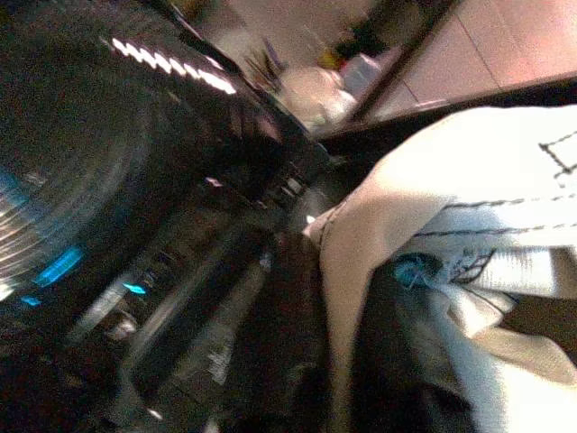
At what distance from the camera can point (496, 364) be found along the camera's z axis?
77 millimetres

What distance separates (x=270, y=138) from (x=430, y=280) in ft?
1.083

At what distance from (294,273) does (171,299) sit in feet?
1.066

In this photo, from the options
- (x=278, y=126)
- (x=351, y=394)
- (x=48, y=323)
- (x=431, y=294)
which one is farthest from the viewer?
(x=278, y=126)

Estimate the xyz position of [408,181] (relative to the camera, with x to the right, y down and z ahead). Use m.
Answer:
(0.024, -0.007, 0.075)

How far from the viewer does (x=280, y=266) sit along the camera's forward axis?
0.239 feet

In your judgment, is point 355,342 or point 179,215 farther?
point 179,215

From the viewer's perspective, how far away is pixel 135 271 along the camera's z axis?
346 millimetres

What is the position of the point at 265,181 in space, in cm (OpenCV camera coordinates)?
(-2.8, -3.8, 40.1)

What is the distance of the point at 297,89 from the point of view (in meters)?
1.029

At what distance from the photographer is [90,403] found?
33.2 cm

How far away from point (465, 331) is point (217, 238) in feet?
1.032

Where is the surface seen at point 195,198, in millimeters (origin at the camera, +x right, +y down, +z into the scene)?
(-96, -18, 365)

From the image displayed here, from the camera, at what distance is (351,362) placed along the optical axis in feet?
0.200

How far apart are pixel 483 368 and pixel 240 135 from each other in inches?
13.07

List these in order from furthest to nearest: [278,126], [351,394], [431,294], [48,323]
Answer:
[278,126] > [48,323] > [431,294] > [351,394]

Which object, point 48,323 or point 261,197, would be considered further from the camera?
point 261,197

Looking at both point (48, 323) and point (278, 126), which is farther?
point (278, 126)

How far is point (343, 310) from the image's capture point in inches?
2.58

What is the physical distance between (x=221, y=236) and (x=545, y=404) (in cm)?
33.0

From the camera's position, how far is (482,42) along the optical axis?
2.769 feet

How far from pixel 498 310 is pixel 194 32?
1.272ft

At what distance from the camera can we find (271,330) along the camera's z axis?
61 mm
